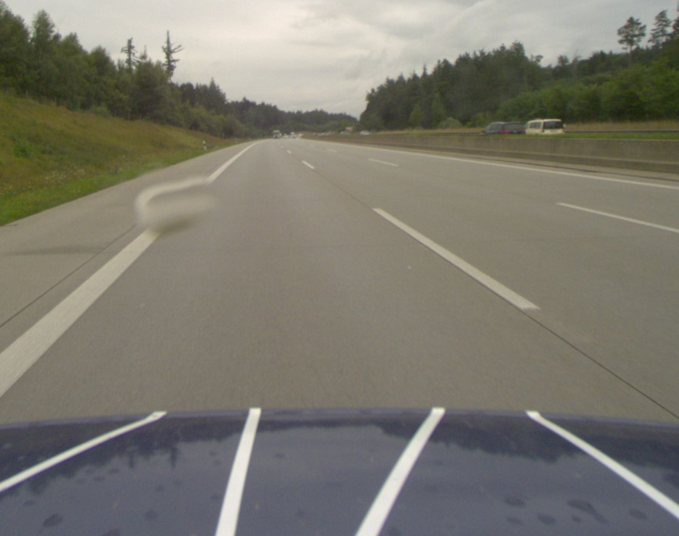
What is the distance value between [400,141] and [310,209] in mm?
35430

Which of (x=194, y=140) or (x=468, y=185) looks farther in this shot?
(x=194, y=140)

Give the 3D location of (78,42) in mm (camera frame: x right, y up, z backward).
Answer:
(-36634, 30655, -66506)

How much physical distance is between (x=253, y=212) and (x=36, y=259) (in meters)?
4.72

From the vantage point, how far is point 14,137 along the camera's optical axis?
2487 centimetres

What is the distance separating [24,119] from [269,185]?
22.9 m

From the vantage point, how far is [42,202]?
37.6 ft

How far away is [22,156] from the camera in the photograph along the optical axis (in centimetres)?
2219

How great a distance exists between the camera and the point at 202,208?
38.8 ft

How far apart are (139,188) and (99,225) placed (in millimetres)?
6800

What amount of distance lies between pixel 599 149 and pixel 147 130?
51323 millimetres

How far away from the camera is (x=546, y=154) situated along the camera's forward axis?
22.8m

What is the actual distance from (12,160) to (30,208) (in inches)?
496

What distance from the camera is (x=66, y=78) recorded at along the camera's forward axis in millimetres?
54545

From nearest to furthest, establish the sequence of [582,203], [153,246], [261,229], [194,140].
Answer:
[153,246] → [261,229] → [582,203] → [194,140]

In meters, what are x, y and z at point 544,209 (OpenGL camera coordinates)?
(3.80, 1.22, -11.12)

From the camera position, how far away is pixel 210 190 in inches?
606

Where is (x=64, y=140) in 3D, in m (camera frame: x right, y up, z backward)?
(-16.79, 7.44, -30.03)

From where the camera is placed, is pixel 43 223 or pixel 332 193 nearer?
pixel 43 223

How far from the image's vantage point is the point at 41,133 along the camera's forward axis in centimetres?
2775

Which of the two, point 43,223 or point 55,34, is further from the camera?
point 55,34

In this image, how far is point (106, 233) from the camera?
908cm

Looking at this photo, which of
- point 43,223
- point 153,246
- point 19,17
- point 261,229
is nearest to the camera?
point 153,246
